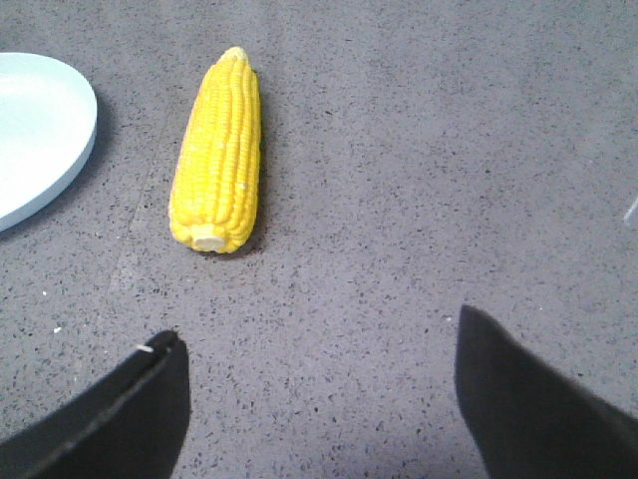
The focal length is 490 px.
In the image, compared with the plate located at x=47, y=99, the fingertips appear lower.
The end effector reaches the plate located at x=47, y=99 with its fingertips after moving 216 mm to the left, 29 mm up and 299 mm forward.
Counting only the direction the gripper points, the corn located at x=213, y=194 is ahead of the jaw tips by 171 mm.
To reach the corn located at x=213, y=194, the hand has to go left.
